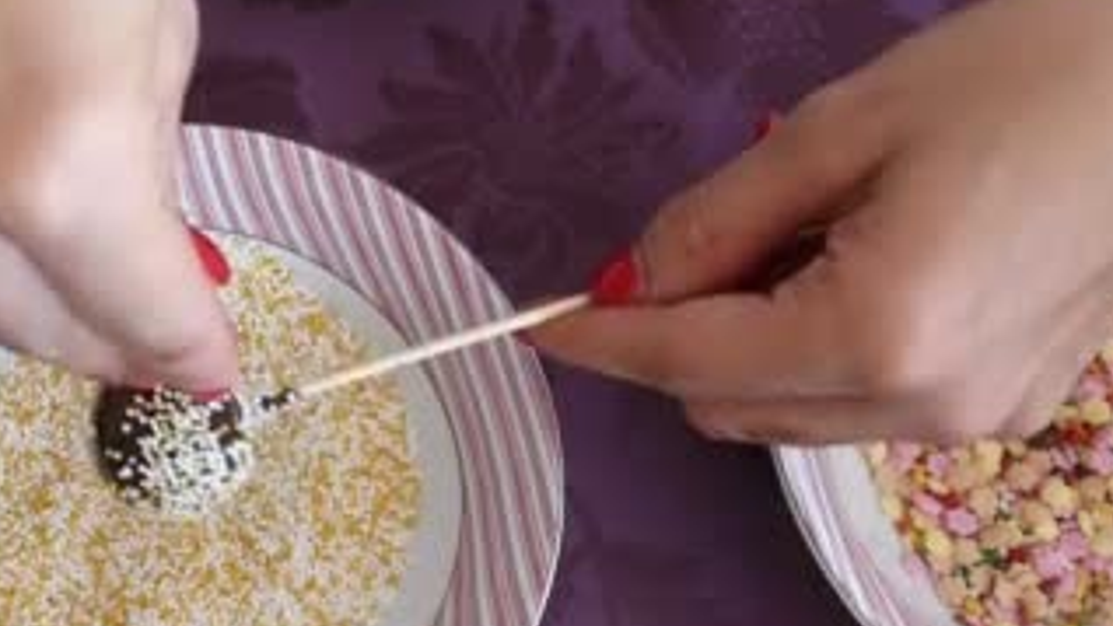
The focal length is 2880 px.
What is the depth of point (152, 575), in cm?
69.3
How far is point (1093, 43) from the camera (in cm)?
57.4
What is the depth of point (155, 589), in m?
0.691
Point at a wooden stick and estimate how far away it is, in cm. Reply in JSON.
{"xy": [446, 344], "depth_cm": 66.2}
